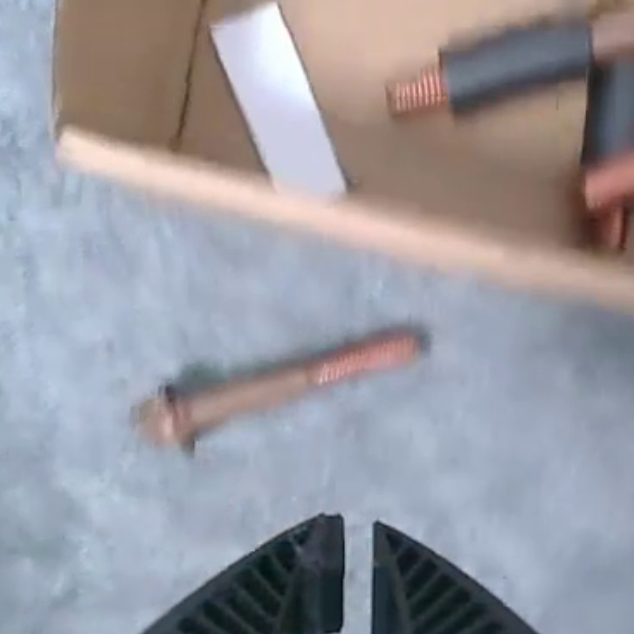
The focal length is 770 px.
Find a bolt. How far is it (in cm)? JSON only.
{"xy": [281, 385], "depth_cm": 20.0}
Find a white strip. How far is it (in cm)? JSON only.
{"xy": [274, 95], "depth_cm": 19.8}
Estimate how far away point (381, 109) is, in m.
0.20
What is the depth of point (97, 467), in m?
0.21
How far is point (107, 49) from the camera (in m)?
0.15
